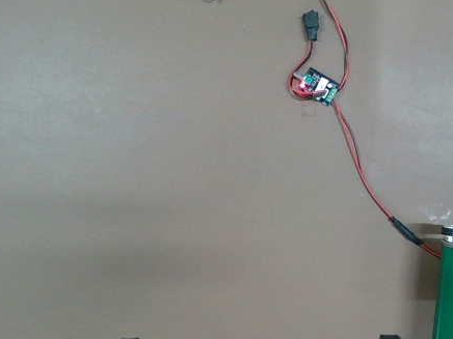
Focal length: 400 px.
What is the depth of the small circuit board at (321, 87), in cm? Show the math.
True size ≈ 4.9 cm
Edge pixels: (303, 77), (334, 95)
Apparent size = √((334 - 303)² + (95 - 77)²) = 36 px
Depth = focal length × true size / apparent size = 400 × 4.9 / 36 = 54.4 cm
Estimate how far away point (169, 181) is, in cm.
58.0
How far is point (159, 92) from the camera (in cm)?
56.6
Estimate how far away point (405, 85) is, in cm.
57.2
